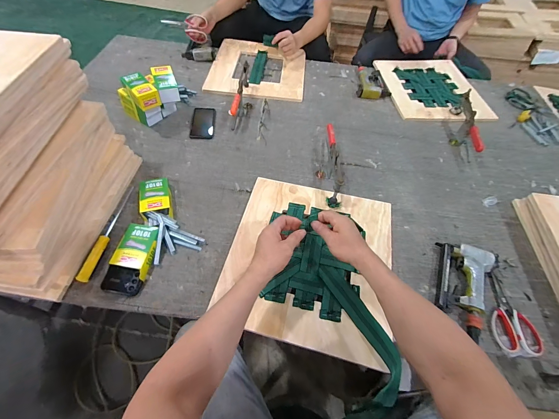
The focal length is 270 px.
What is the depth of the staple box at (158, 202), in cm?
74.0
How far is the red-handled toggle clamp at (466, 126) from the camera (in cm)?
98.5
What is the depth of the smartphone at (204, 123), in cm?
96.5
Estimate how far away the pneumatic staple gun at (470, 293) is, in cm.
64.8
